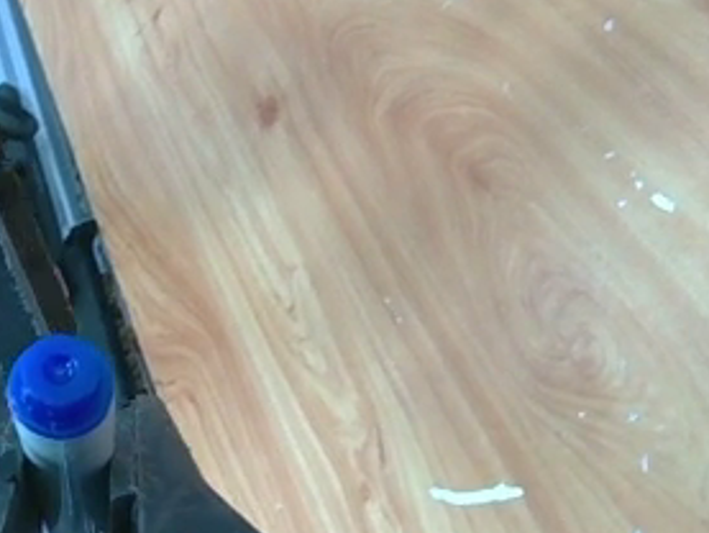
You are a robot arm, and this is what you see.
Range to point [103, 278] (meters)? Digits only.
0.555
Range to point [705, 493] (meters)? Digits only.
0.319
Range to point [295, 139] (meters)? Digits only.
0.478
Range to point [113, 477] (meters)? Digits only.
0.109
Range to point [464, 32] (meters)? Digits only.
0.433
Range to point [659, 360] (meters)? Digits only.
0.340
